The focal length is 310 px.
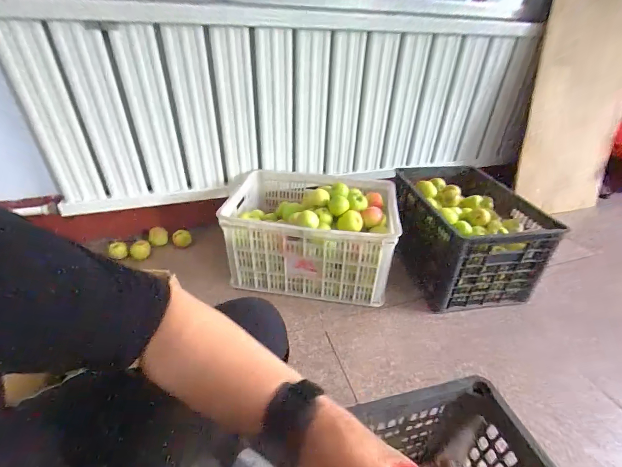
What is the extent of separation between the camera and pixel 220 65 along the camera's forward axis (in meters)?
1.295

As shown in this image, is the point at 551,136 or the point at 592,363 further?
the point at 551,136

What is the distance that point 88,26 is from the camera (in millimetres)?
840

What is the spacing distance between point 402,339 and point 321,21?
1051 mm

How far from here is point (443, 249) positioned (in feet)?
3.038

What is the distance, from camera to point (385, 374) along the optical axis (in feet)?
2.707

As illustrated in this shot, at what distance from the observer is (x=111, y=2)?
34.92 inches

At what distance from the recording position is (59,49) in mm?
891

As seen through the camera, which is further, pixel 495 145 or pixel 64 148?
pixel 495 145

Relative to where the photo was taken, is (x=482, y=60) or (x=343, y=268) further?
(x=482, y=60)

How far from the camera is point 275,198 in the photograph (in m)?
1.257

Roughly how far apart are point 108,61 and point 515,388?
1465 millimetres

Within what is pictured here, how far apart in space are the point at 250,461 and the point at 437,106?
60.28 inches

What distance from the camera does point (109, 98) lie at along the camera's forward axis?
3.336 ft

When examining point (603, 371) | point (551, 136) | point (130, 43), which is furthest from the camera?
point (551, 136)

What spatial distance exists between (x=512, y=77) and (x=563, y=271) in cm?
83.1

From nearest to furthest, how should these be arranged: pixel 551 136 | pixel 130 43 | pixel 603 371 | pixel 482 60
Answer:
1. pixel 603 371
2. pixel 130 43
3. pixel 482 60
4. pixel 551 136

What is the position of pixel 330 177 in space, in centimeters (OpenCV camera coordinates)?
(7.2, -21.2, 118.8)

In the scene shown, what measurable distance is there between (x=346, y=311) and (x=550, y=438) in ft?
1.818

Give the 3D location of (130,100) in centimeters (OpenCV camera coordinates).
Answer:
(-62.0, -45.6, 107.5)

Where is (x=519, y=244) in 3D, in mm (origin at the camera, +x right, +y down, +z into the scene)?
(588, 30, 883)

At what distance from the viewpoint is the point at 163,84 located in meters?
1.107

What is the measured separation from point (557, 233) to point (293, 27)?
1023 mm
